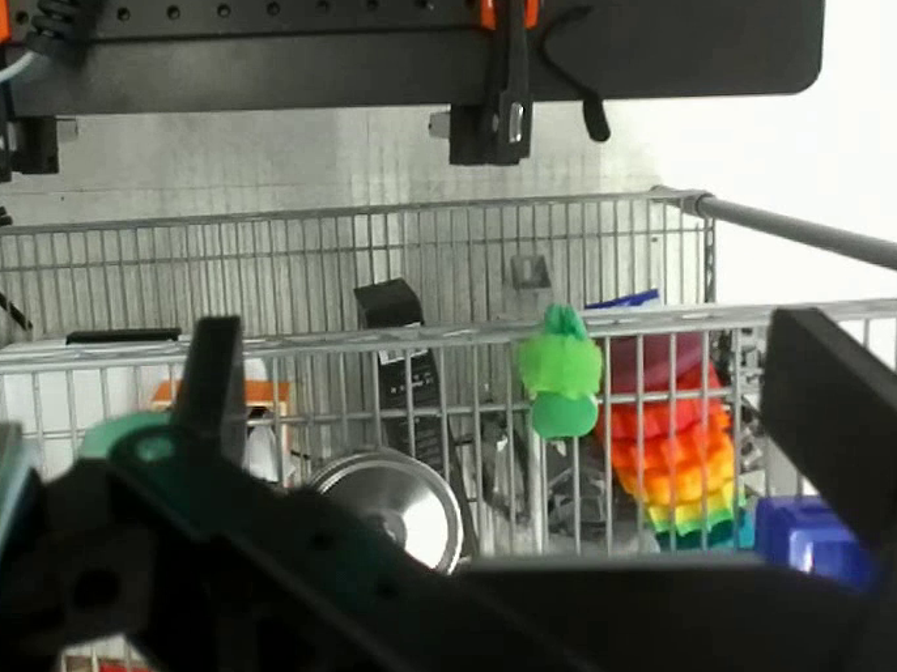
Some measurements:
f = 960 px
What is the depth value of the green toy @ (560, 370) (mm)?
541 mm or so.
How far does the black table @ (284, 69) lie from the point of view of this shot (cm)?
Roughly 51.3 cm from the viewpoint.
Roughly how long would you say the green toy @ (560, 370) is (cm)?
I'd guess 7.6 cm.
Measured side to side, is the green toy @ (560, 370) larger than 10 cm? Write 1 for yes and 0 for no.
0
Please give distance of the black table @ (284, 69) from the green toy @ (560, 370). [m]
0.227 m
